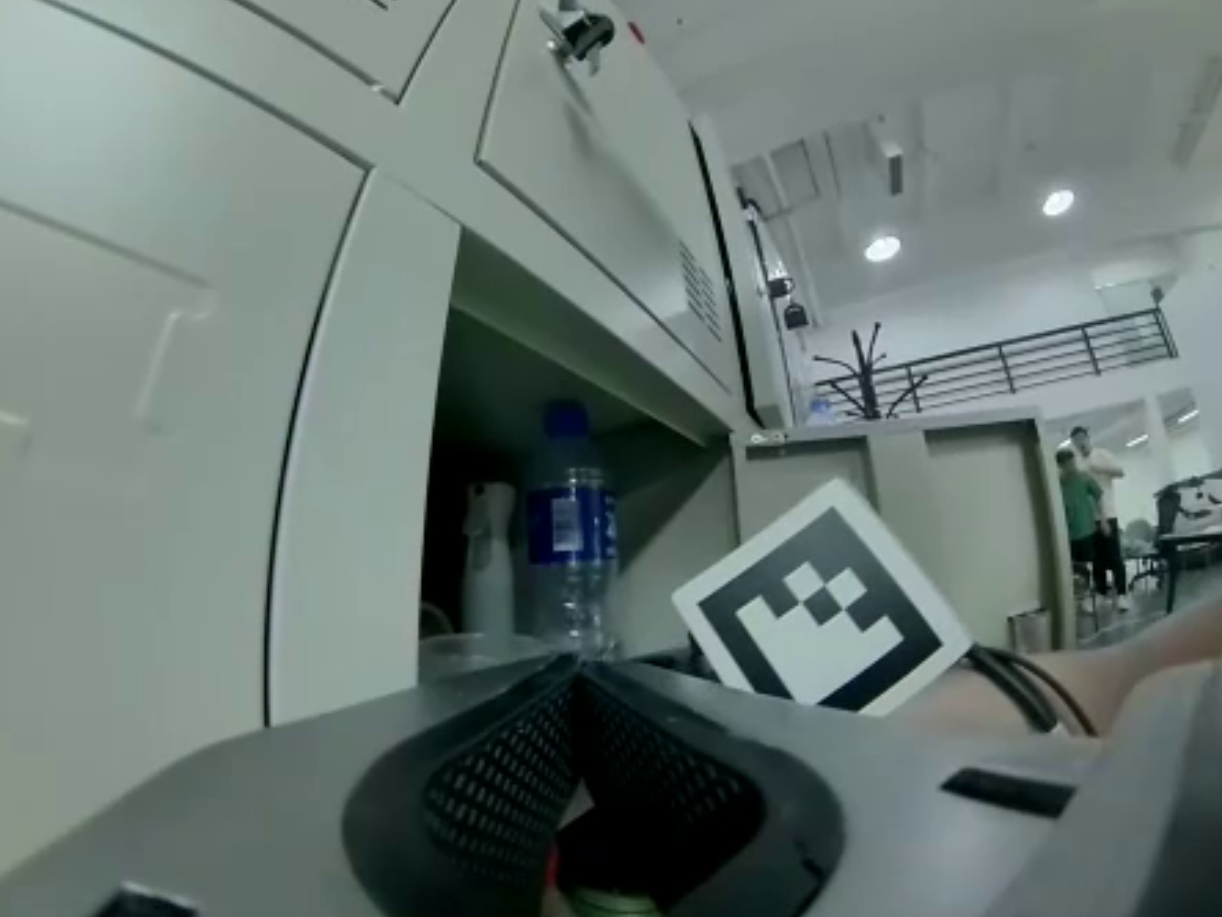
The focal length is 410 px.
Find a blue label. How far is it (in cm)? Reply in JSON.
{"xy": [573, 527], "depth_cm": 25.7}
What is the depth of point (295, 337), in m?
0.068
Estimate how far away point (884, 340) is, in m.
4.467
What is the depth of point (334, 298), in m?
0.076
